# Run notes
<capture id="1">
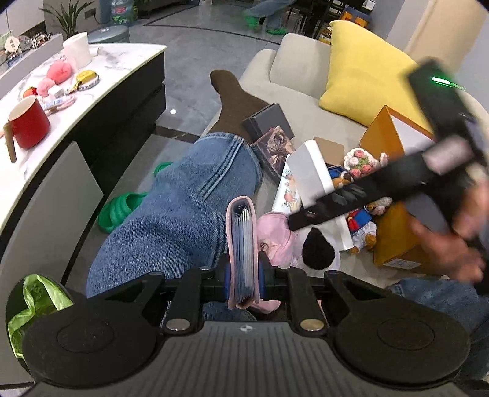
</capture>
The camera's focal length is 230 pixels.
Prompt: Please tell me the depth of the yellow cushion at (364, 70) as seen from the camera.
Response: Approximately 18.8 inches.

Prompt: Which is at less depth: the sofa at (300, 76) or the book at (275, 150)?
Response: The book.

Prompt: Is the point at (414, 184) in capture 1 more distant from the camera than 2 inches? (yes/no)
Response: Yes.

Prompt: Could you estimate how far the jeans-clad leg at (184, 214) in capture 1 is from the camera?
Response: Approximately 7.5 inches.

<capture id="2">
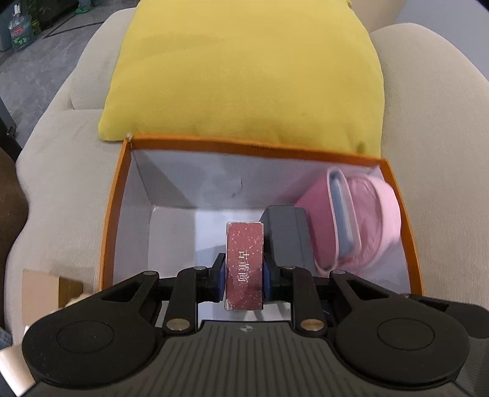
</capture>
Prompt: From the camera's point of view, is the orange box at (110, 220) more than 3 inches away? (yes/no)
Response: Yes.

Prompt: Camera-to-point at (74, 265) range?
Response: Approximately 7.6 inches.

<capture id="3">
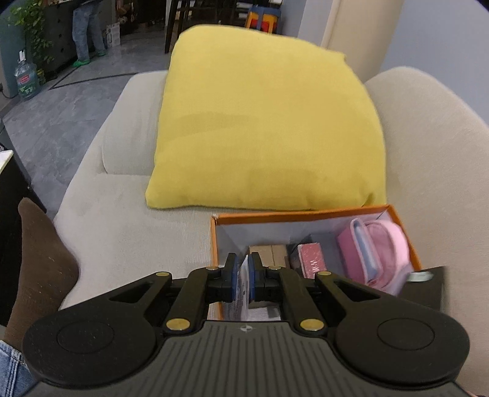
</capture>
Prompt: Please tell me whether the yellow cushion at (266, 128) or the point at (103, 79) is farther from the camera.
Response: The point at (103, 79).

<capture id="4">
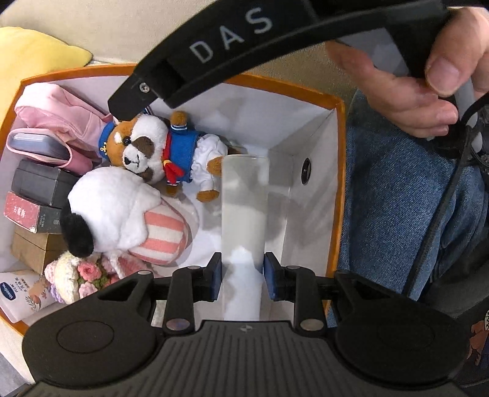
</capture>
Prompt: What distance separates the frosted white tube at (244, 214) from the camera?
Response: Approximately 5.0 inches.

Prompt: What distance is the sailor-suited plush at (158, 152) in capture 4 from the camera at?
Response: Approximately 7.4 inches.

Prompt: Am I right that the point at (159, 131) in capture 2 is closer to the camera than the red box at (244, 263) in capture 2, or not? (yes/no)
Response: No.

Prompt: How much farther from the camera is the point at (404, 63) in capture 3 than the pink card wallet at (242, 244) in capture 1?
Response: 17.1 inches.

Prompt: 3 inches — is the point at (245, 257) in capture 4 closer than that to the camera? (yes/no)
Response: No.

